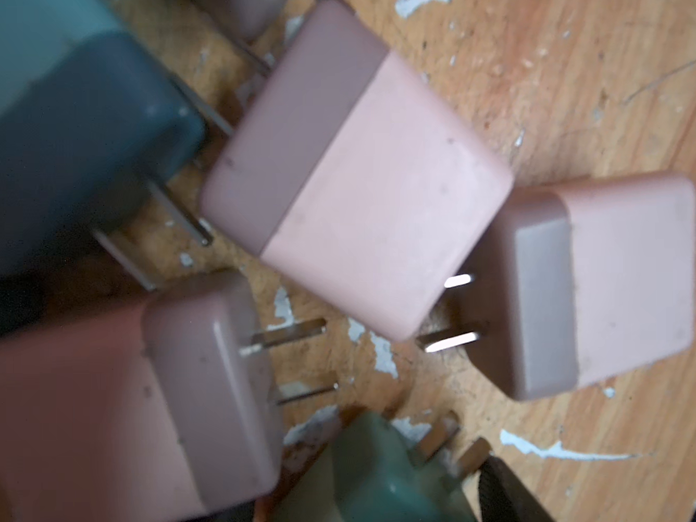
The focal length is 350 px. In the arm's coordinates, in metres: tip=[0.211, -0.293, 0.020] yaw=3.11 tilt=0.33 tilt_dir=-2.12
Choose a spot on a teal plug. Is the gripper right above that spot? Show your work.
Teal plug: at (399, 501)
Where the gripper would land: (359, 460)
Gap right in the picture ~ 0.005 m
Gap up in the picture ~ 0.010 m (measured in the arm's xy plane; from this camera angle, the point appears below the landing spot)
Picture right, in the arm's axes = (cos(yaw), sin(yaw)) = (cos(3.11), sin(3.11)) = (-1.000, 0.032)
Picture up, in the arm's axes = (-sin(yaw), cos(yaw)) = (-0.032, -1.000)
Move = gap right * picture right + gap up * picture up = 0.005 * (-1.000, 0.032) + 0.010 * (-0.032, -1.000) = (-0.005, -0.010) m
New position = tip + move = (0.211, -0.293) + (-0.005, -0.010) = (0.206, -0.303) m
Length of the move = sqrt((-0.005)**2 + (-0.010)**2) = 0.011 m
Lined up (within 0.02 m)? 0.011 < 0.02, so yes
